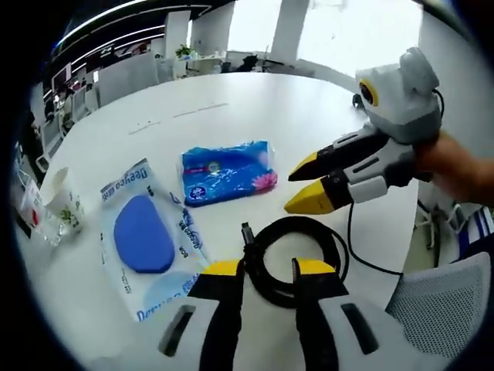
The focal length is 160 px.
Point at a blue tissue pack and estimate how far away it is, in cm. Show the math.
Location: (228, 171)
Edge pixels: (180, 180), (272, 162)
Size in pixels = sqrt((272 - 180)**2 + (180 - 162)**2) = 94 px
True size ~ 13.3 cm
Distance = focal length * true size / size in pixels = 160 * 13.3 / 94 = 22.6 cm
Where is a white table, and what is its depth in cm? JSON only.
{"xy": [231, 108], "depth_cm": 41.1}
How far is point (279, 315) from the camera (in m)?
0.12
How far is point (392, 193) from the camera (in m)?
0.28
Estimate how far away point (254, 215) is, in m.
0.20
